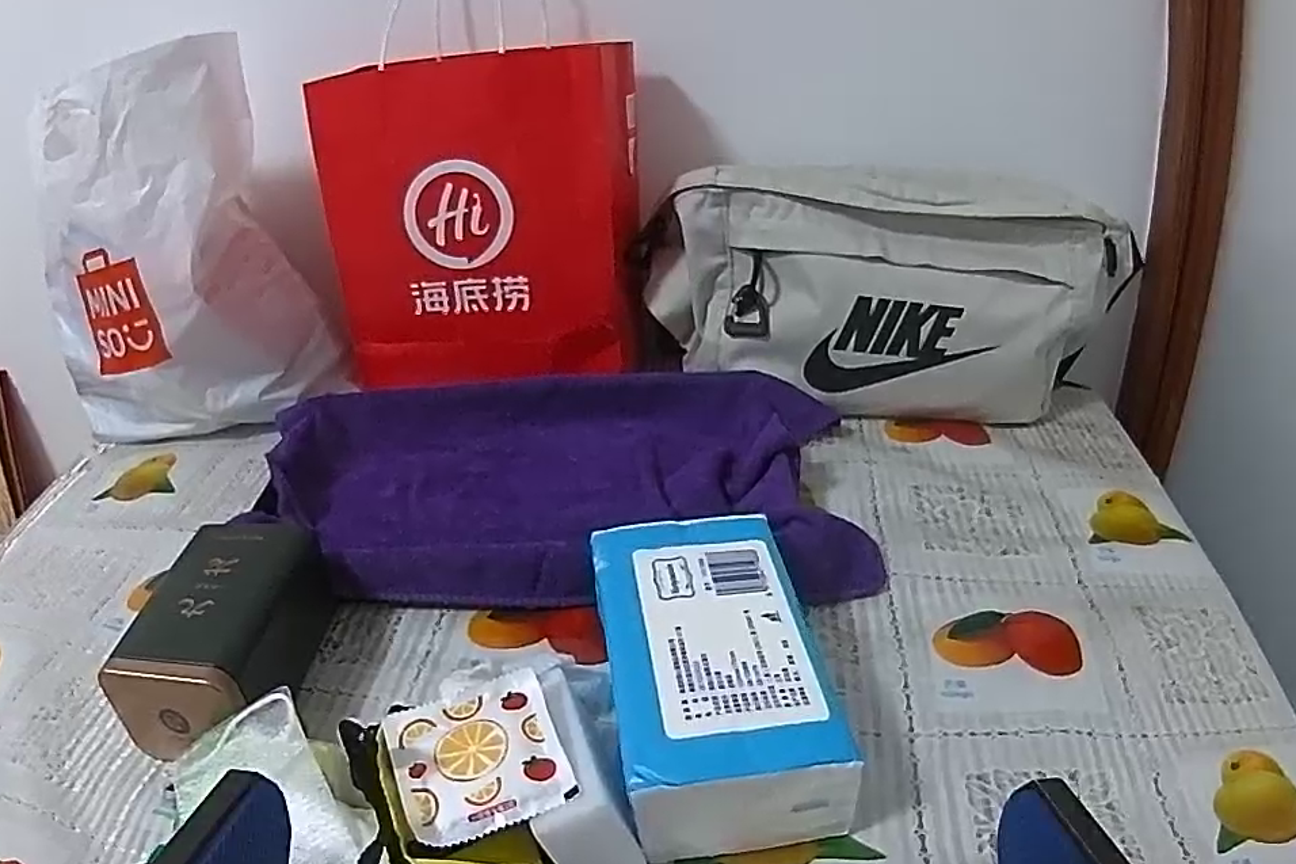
Question: A snug case is made for the grey Nike bag at 872,288 and another for the fruit-printed wipe packet at 480,758. Which case should the gripper reach for to store the fruit-printed wipe packet at 480,758, the bigger box or the smaller box?
1) the smaller box
2) the bigger box
Answer: 1) the smaller box

Question: For a person standing where the camera is and facing the same way, which hand, right or left, is farther from the grey Nike bag at 872,288?
1) right
2) left
Answer: 2) left

Question: Held at the same distance in front of a wrist camera, which would block more of the view, the blue tissue pack or the grey Nike bag at 872,288?
1) the blue tissue pack
2) the grey Nike bag
Answer: 2) the grey Nike bag

Question: When resizing the outline of the white plastic bag at 187,324 to match the blue tissue pack, would a scale factor below 1 be an error?
1) yes
2) no
Answer: 2) no

Question: Which side of the blue tissue pack, left or right in the image, would need padding to protect it from a sideways knock against the fruit-printed wipe packet at 480,758?
1) right
2) left
Answer: 2) left

